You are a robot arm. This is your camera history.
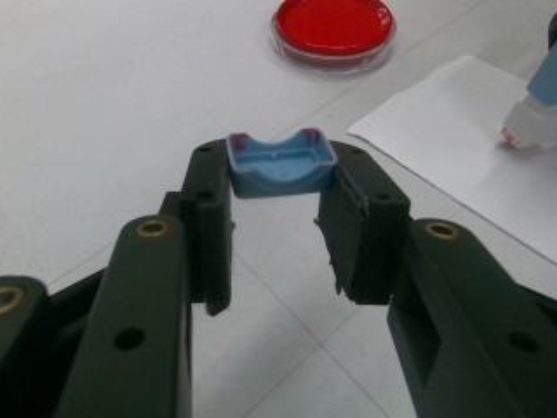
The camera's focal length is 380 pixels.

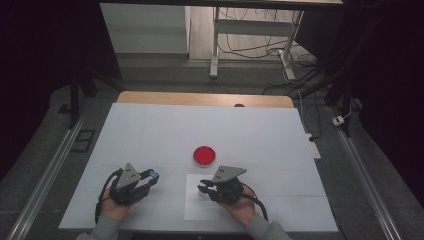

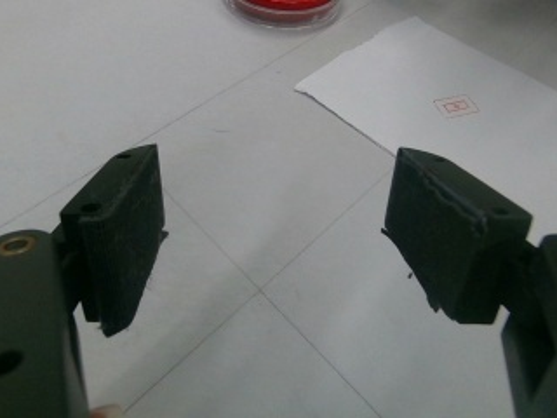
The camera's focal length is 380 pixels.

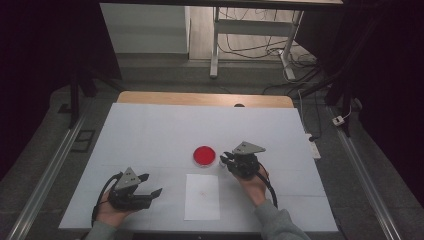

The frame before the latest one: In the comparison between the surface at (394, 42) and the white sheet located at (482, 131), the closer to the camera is the white sheet located at (482, 131).
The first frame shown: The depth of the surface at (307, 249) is 16.8 cm.
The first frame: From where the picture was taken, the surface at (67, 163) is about 19.4 cm away.
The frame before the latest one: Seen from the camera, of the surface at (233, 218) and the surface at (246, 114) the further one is the surface at (246, 114).
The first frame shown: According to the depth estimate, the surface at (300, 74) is 23.9 cm from the camera.
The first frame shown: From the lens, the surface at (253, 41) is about 25.9 cm away.
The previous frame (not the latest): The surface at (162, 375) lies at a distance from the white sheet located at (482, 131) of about 19.2 cm.
